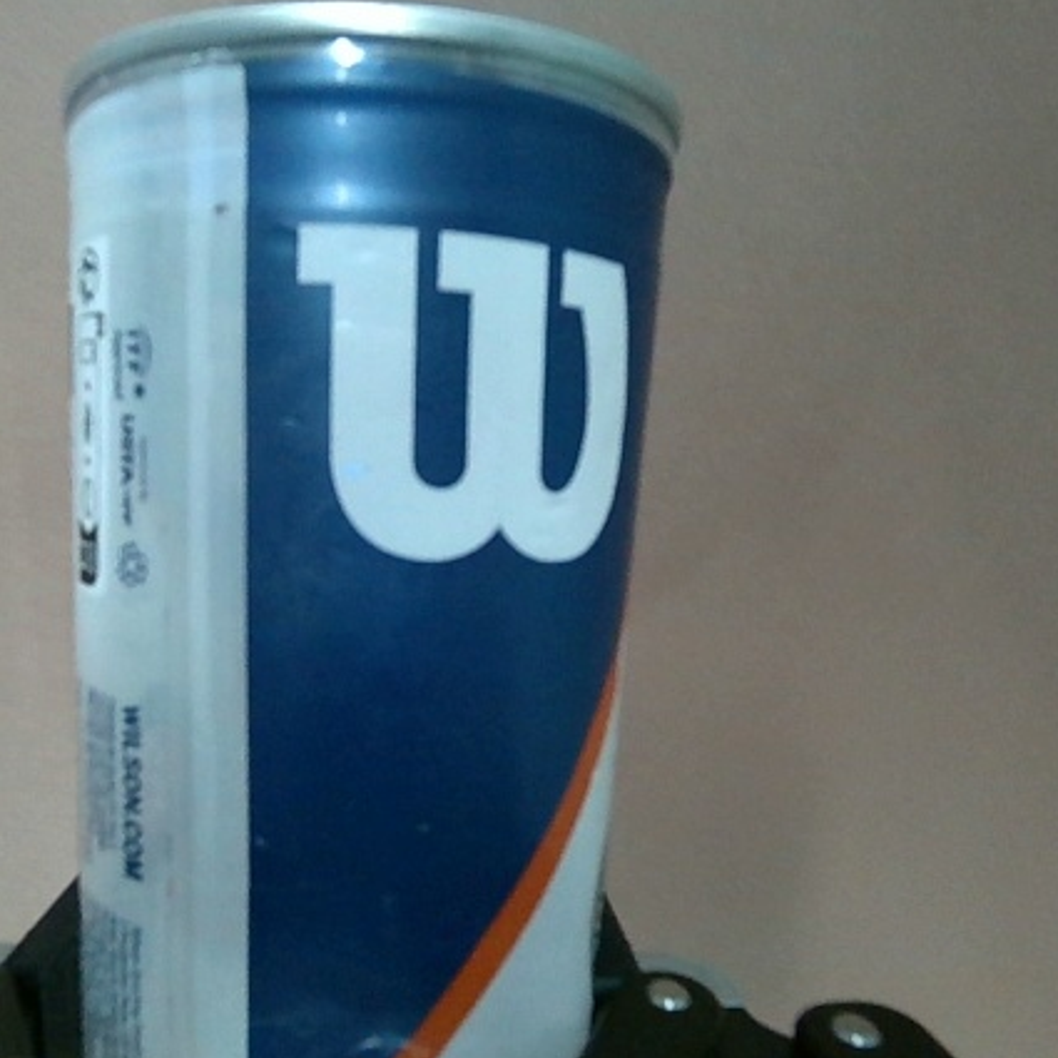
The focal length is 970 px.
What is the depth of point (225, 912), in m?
0.09
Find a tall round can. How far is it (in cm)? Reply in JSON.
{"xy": [364, 227], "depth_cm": 8.2}
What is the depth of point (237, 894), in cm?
9.1
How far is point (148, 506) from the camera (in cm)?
9.0
